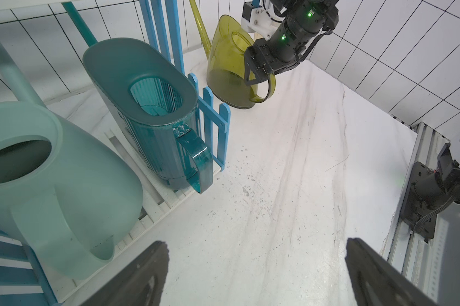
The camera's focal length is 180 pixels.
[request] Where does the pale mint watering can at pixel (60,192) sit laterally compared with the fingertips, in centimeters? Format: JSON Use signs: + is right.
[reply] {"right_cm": -17.2}
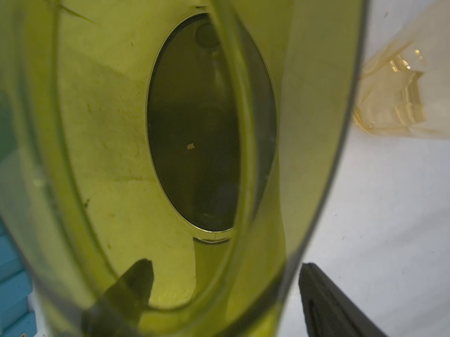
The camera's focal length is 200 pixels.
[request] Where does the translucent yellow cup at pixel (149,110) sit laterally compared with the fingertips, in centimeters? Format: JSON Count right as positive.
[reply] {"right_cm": -7.0}
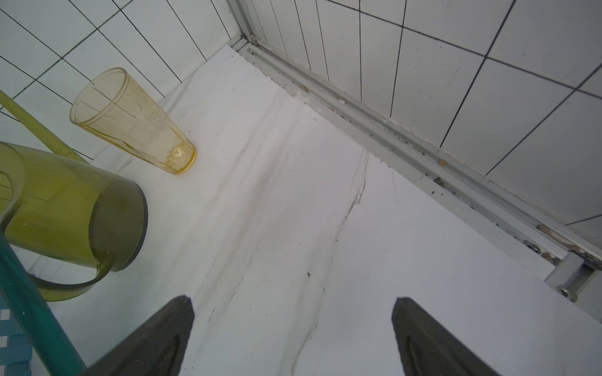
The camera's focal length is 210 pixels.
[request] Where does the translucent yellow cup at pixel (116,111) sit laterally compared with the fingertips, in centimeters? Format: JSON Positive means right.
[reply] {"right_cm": -20.5}
